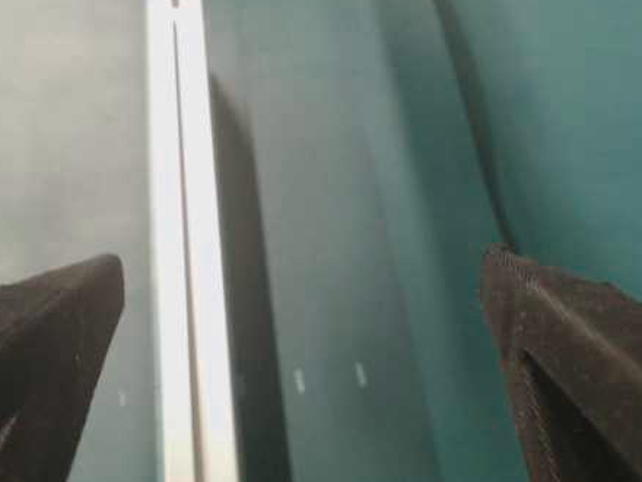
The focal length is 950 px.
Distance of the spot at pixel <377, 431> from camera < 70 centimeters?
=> yep
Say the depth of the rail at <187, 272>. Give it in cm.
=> 43.8 centimeters
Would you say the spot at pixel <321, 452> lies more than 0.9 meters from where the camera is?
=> nope
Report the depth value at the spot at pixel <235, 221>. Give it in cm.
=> 51.8 centimeters
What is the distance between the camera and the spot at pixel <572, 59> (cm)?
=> 59.0 centimeters
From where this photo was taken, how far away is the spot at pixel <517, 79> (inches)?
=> 22.8 inches
